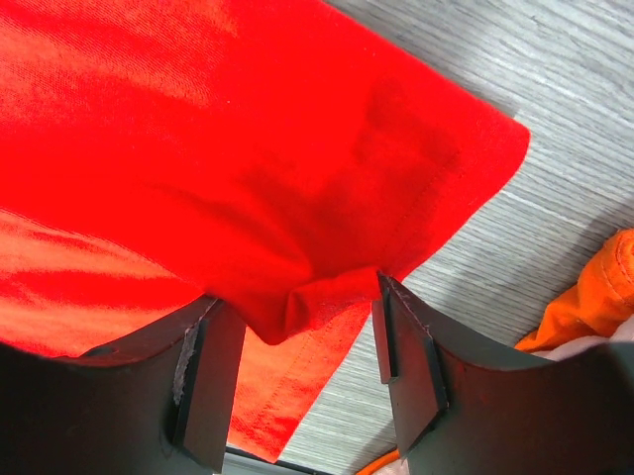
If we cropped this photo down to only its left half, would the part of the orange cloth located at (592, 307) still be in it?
no
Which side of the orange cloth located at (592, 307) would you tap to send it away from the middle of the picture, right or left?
left
